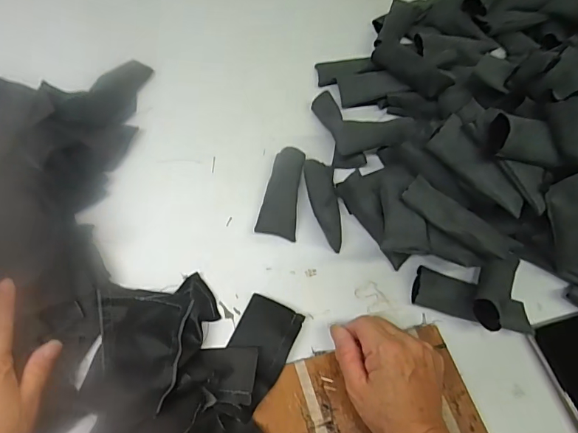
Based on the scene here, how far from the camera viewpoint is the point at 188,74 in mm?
546

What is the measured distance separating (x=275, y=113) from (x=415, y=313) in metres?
0.282

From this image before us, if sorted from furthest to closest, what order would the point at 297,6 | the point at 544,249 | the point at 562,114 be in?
the point at 297,6, the point at 544,249, the point at 562,114

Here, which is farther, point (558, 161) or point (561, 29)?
point (561, 29)

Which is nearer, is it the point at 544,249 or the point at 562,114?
the point at 562,114

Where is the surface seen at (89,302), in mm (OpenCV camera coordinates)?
(-182, 79, 372)

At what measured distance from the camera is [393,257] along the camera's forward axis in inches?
17.25

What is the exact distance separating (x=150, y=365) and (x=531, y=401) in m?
0.335

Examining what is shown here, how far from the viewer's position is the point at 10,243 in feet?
1.220

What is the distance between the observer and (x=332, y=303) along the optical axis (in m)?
0.413

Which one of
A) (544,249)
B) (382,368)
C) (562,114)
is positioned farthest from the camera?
(544,249)

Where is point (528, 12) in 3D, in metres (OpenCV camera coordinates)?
(0.336, -0.288, 0.630)

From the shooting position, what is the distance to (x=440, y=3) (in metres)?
0.627

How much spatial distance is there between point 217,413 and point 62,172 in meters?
0.296

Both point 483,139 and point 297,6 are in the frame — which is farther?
point 297,6

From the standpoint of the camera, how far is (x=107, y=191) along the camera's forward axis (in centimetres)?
44.1

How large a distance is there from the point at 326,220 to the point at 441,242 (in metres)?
0.108

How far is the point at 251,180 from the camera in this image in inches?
18.63

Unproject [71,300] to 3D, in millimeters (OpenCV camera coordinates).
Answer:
(-196, 76, 366)

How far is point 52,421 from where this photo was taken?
329 mm

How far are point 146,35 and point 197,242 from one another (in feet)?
1.098

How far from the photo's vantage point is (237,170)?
18.95 inches

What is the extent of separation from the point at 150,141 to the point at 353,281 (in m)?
0.278
